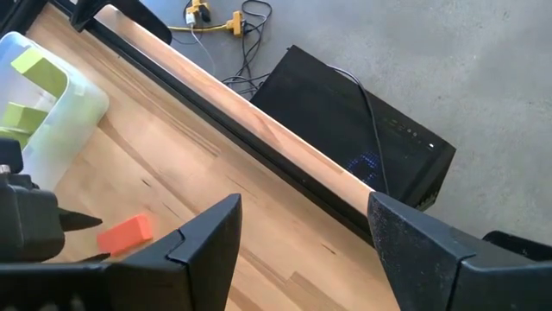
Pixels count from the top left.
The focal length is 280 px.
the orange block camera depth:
33.0 centimeters
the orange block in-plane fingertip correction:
19.0 centimeters left; 14.7 centimeters down
